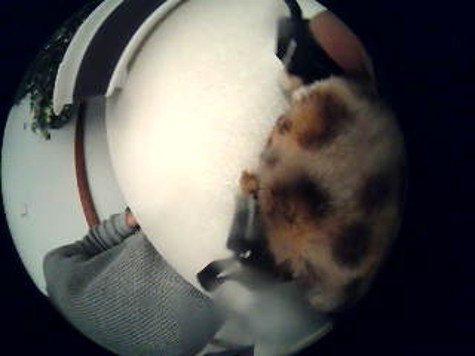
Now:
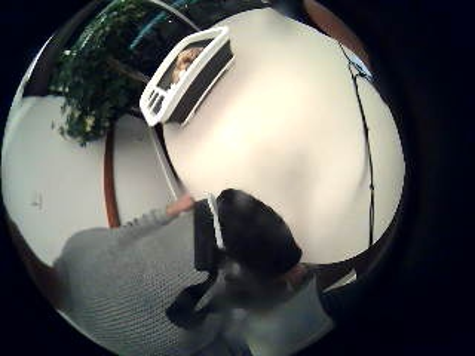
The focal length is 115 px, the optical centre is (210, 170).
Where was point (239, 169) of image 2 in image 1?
[177, 213]
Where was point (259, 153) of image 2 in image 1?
[225, 190]
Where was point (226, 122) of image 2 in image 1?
[151, 83]
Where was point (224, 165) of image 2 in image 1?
[152, 192]
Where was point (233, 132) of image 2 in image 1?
[161, 109]
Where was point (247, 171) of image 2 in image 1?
[193, 223]
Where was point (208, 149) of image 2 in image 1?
[128, 148]
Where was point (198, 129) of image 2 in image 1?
[119, 107]
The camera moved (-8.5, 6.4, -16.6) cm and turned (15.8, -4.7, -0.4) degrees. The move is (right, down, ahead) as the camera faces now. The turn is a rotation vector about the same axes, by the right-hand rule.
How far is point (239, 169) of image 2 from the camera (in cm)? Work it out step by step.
Match in image 1: (177, 213)
Lens distortion: small
Corrected for the turn = (177, 213) rotated by (-15.8, 4.7, 0.4) degrees = (182, 253)
Shift in y = 253 − 169 = 84 px
Pixels from centre = 253 − 170 = 83 px
Depth = (focal length × move down − pixels from centre × move ahead) ÷ shift = (115 × 6.4 − 83 × (-16.6)) ÷ 84 = (736 − (-1377.8)) ÷ 84 = 2113.8 ÷ 84 = 25.2 cm
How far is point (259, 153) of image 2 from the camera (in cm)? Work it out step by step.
Match in image 1: (225, 190)
Lens distortion: small
Corrected for the turn = (225, 190) rotated by (-15.8, 4.7, 0.4) degrees = (236, 226)
Shift in y = 226 − 153 = 73 px
Pixels from centre = 226 − 170 = 56 px
Depth = (focal length × move down − pixels from centre × move ahead) ÷ shift = (115 × 6.4 − 56 × (-16.6)) ÷ 73 = (736 − (-929.6)) ÷ 73 = 1665.6 ÷ 73 = 22.8 cm
